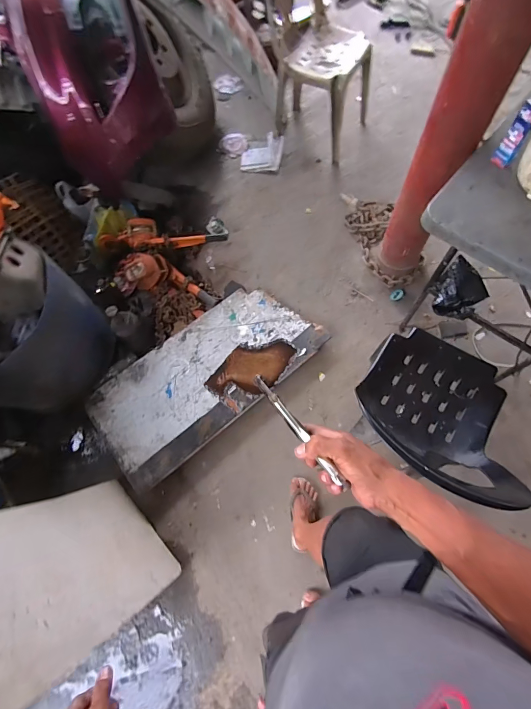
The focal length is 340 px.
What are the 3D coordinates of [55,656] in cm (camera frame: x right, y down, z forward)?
(-49.3, 70.8, 80.8)

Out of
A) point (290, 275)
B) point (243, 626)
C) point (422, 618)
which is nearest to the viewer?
point (422, 618)

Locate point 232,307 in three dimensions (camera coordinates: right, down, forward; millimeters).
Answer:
(-156, -224, 1635)

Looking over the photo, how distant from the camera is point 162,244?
1.730 metres

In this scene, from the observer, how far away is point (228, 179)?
2044 mm

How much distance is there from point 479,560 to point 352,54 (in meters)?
2.236

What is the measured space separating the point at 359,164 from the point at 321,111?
0.500 m

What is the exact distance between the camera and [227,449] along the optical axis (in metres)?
1.418

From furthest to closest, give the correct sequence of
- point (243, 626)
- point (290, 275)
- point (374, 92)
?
point (374, 92) → point (290, 275) → point (243, 626)

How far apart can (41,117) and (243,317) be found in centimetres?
129.7

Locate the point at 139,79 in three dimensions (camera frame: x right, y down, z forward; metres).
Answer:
(-0.519, -1.133, 1.419)

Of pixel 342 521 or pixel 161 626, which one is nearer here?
pixel 342 521

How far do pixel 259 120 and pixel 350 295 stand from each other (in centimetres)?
136.9

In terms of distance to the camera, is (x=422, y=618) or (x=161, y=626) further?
(x=161, y=626)

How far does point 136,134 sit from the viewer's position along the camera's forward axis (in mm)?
1605

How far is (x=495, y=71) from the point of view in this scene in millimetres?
816

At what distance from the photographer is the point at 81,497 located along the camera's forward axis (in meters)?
1.240

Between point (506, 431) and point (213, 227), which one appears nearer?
point (506, 431)

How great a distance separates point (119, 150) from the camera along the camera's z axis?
5.320 feet

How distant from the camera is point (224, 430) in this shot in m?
1.417

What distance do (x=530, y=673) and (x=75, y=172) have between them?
7.343ft

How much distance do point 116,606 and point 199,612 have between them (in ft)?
1.254

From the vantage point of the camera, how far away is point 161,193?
1.822 meters
